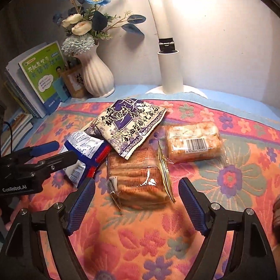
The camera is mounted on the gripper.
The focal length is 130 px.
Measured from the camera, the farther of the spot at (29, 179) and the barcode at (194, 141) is the barcode at (194, 141).
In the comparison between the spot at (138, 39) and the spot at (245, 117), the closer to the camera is the spot at (245, 117).
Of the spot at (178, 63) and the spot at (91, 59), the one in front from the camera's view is the spot at (178, 63).
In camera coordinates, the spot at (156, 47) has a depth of 0.285 metres.
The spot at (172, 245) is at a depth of 0.109 metres.
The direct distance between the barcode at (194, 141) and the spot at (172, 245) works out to 0.131 metres.
